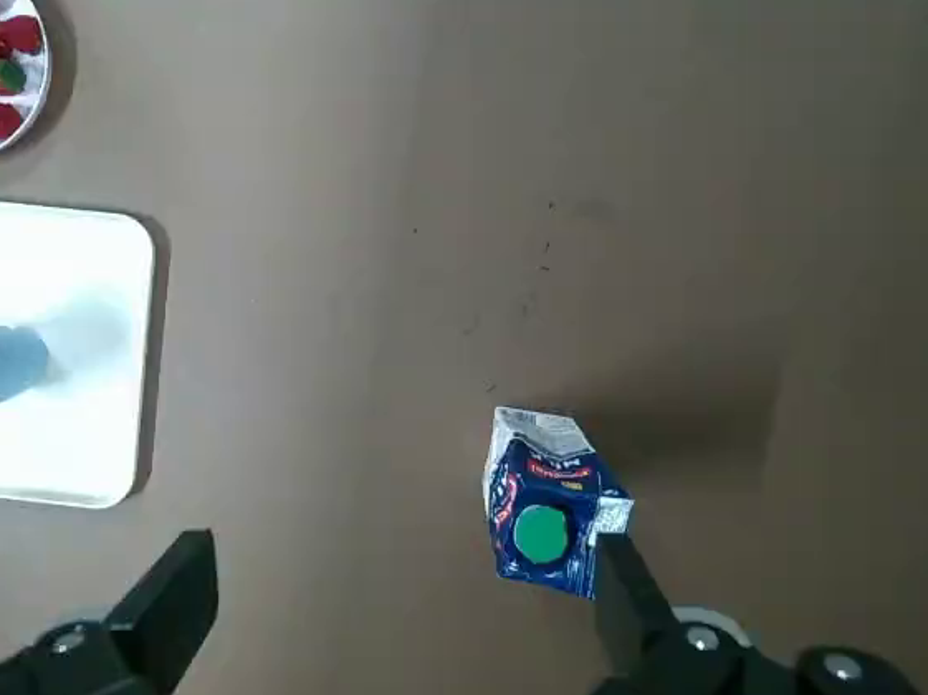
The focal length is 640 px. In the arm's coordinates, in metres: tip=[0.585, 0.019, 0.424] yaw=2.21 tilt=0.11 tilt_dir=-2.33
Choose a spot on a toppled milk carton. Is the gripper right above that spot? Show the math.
Toppled milk carton: at (551, 495)
Spot straight below the gripper: (447, 372)
Gap right in the picture ≈ 0.066 m
Gap up in the picture ≈ -0.058 m
Picture right, in the arm's axes = (cos(yaw), sin(yaw)) = (cos(2.21), sin(2.21)) = (-0.597, 0.803)
Picture up, in the arm's axes = (-sin(yaw), cos(yaw)) = (-0.803, -0.597)
Move = gap right × picture right + gap up × picture up = 0.066 × (-0.597, 0.803) + (-0.058) × (-0.803, -0.597) = (0.007, 0.088) m
Goal = tip + move = (0.585, 0.019) + (0.007, 0.088) = (0.592, 0.107) m
Length of the move = √(0.007² + 0.088²) = 0.088 m
Lined up (within 0.02 m)? 0.088 ≥ 0.02, so no
